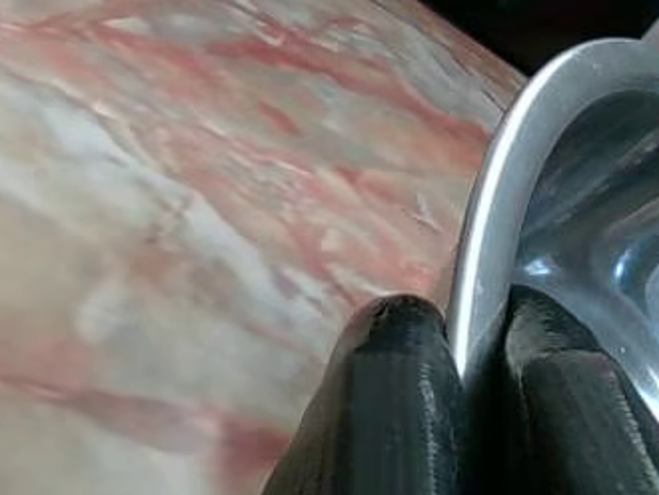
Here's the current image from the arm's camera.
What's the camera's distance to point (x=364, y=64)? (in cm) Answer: 57.4 cm
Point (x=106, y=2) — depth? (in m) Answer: 0.390 m
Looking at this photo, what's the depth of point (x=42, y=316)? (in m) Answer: 0.212 m
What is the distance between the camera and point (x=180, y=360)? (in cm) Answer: 22.9 cm
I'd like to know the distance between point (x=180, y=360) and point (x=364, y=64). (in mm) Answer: 385 mm
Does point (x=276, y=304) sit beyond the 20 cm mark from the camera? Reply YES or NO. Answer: YES
